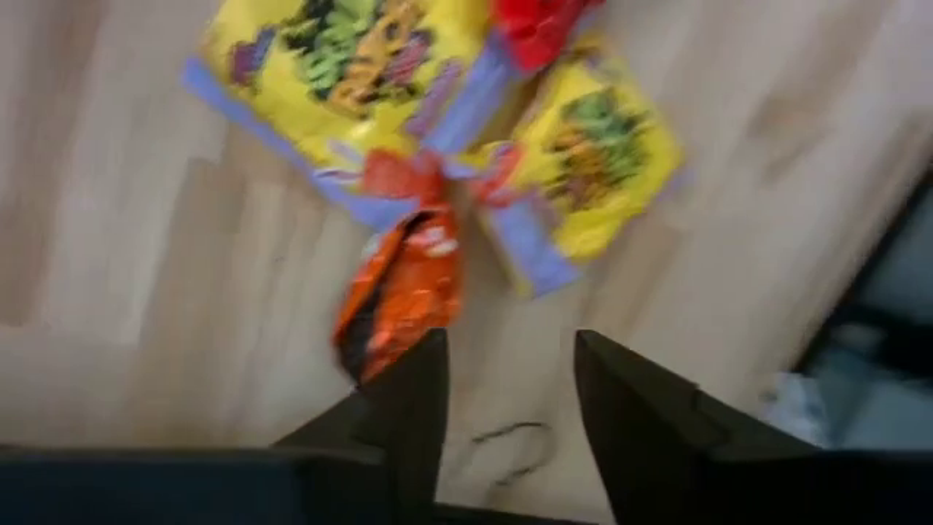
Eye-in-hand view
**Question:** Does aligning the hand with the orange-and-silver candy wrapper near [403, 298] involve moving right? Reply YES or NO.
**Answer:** NO

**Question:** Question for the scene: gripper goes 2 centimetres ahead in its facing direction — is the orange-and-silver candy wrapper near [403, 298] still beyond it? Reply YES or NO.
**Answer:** YES

